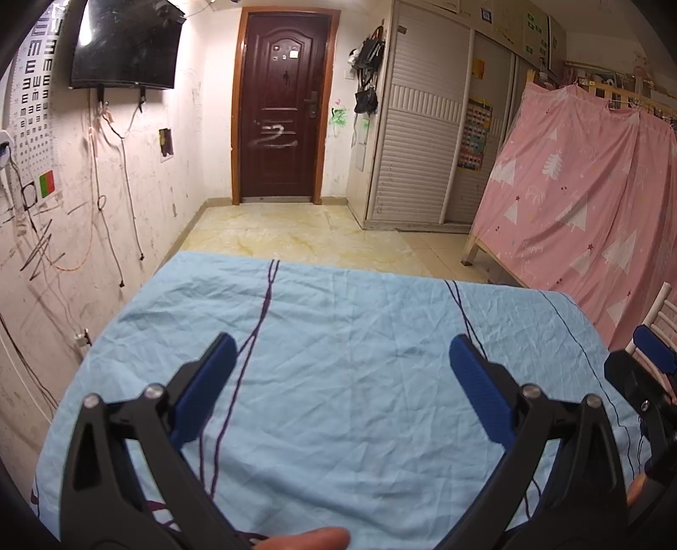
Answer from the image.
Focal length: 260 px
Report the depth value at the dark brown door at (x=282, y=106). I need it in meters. 2.05
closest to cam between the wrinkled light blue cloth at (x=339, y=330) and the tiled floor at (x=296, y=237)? wrinkled light blue cloth
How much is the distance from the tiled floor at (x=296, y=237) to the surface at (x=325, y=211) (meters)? 0.62
